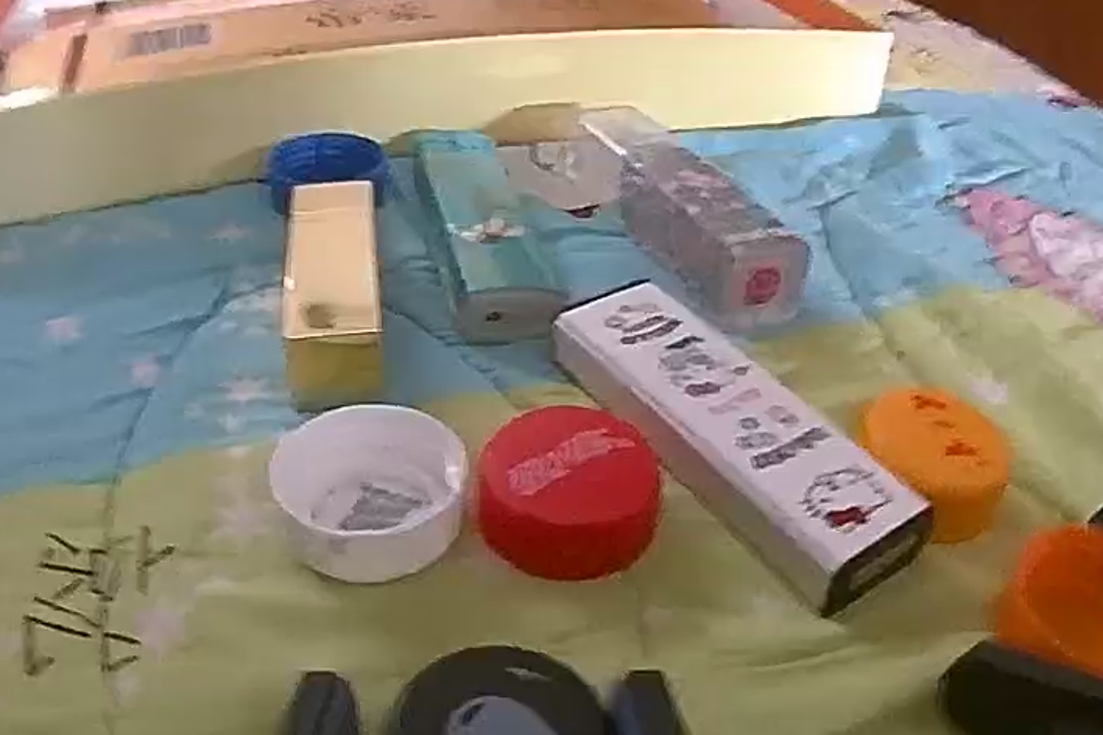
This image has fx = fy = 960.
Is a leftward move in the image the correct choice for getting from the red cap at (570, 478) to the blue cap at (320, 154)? yes
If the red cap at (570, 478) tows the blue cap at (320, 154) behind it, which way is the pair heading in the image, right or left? right
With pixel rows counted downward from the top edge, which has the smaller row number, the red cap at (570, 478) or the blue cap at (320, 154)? the blue cap
